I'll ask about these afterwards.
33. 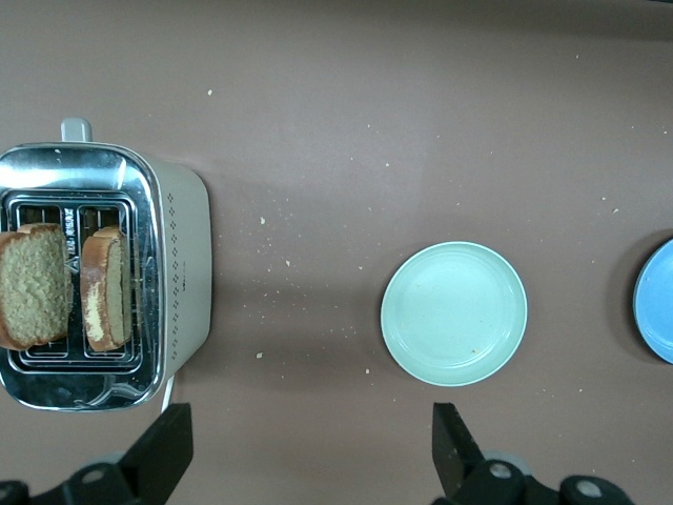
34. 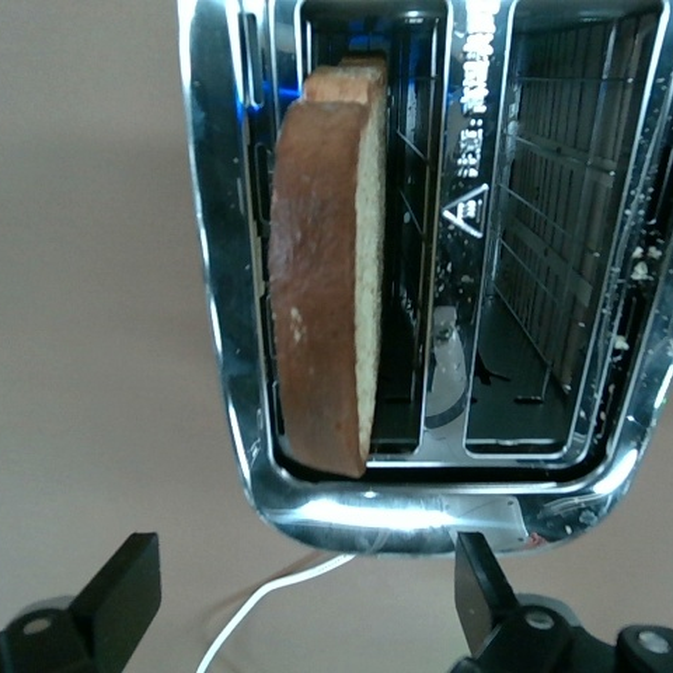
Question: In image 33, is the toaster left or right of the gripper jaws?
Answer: Left

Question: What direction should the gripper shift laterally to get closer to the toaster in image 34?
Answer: Right

